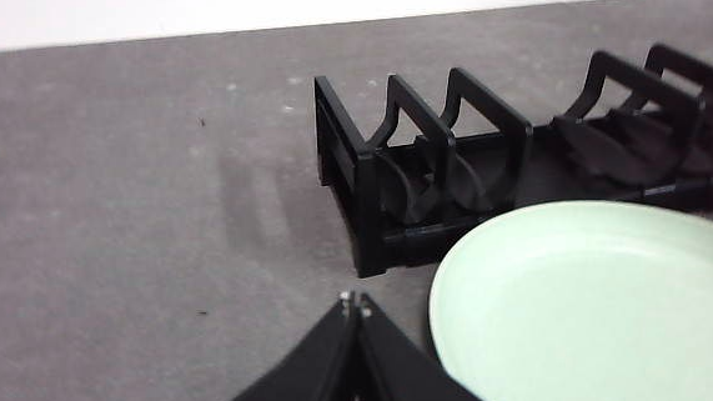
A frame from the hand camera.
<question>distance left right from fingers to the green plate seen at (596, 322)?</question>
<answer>Right: 0.122 meters.</answer>
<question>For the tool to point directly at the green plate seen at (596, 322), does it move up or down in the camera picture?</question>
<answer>Down.</answer>
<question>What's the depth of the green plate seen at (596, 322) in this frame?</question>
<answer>0.288 meters.</answer>
